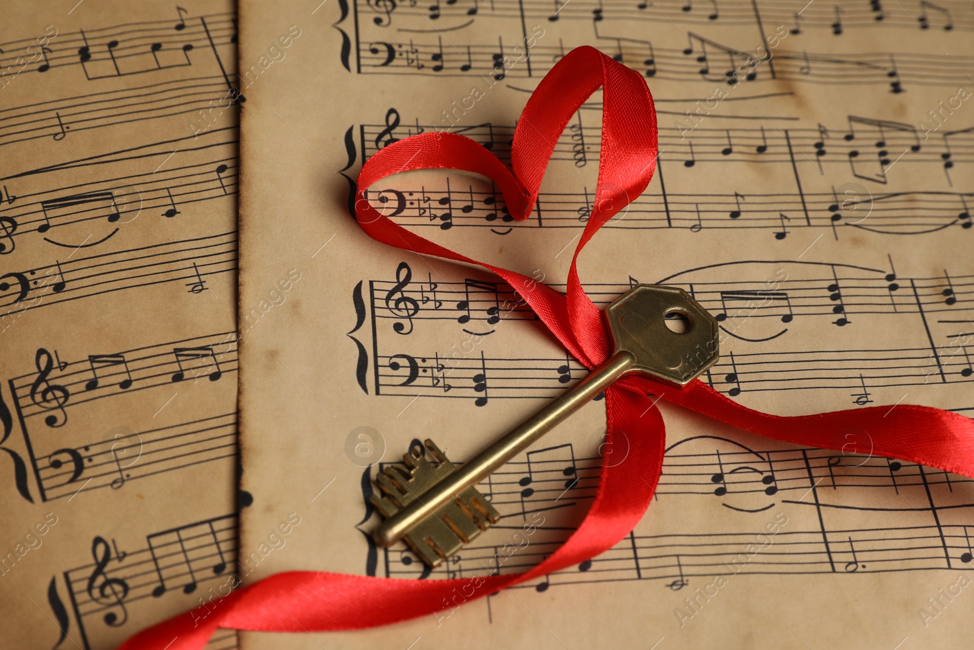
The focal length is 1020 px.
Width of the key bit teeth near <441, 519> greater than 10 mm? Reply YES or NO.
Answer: YES
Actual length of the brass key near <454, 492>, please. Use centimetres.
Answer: 8.3
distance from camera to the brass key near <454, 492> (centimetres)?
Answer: 20.4
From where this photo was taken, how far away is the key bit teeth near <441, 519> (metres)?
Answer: 0.204
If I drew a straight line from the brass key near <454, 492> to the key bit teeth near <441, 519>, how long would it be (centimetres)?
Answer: 0.6
